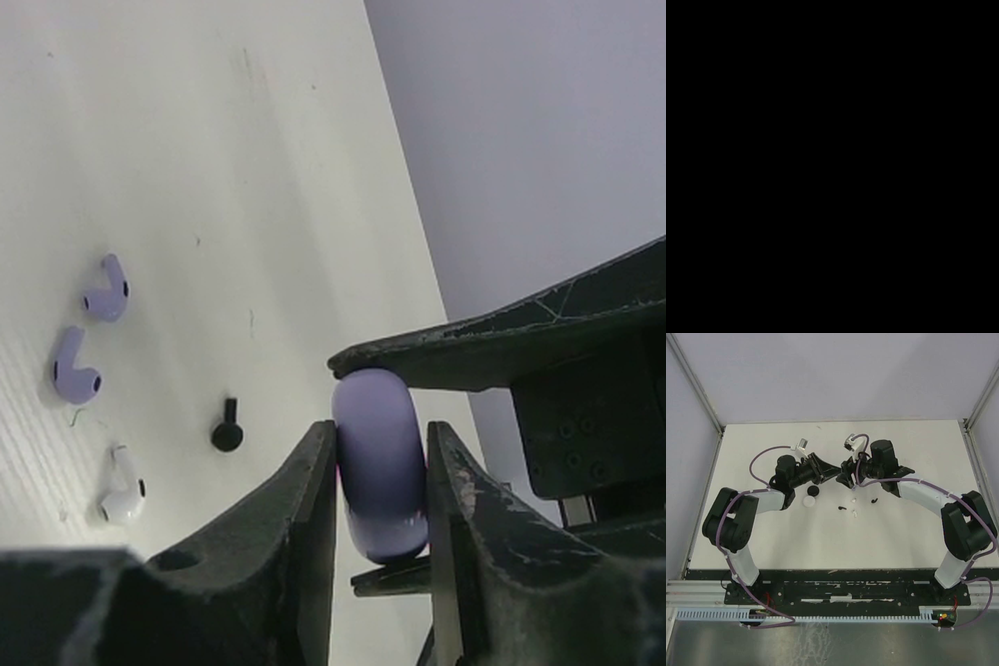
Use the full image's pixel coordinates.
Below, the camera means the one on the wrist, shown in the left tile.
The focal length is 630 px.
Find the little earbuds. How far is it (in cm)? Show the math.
Location: (72, 368)
Edges: (76, 327), (76, 404)
Span in pixels = 404 − 327 = 77 px
True span ≈ 3.2 cm
Depth = focal length × true span / span in pixels = 630 × 3.2 / 77 = 26.2 cm
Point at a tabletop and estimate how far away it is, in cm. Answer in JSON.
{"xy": [29, 126], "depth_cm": 25.1}
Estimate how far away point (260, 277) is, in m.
0.386
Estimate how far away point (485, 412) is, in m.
0.810
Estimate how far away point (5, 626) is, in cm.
3.2
